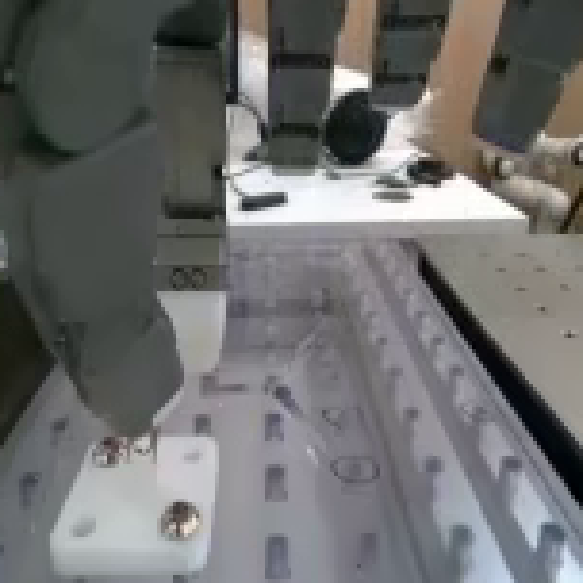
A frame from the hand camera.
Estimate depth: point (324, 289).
about 0.292 meters
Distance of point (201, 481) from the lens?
about 0.150 meters
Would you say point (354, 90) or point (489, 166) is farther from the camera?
point (489, 166)
